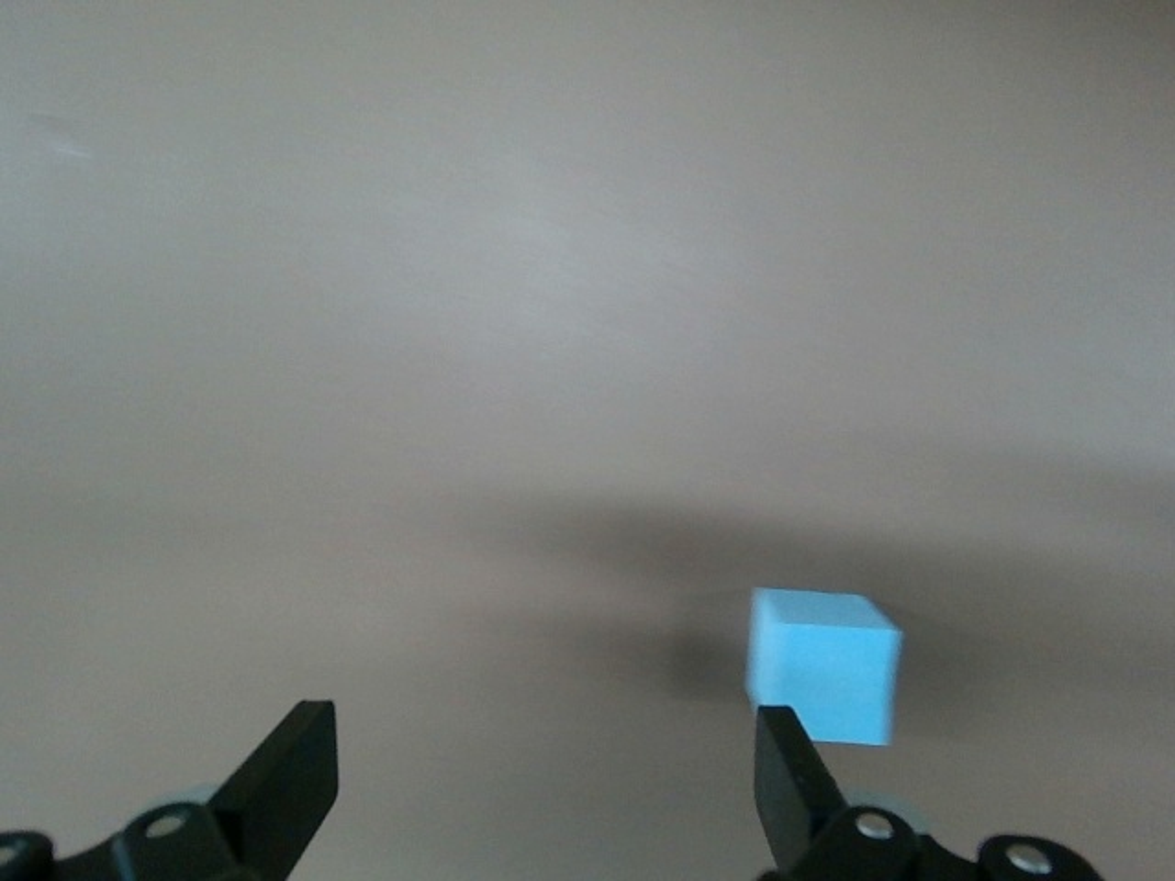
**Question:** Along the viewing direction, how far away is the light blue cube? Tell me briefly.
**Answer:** The z-distance from the camera to the light blue cube is 34.1 centimeters.

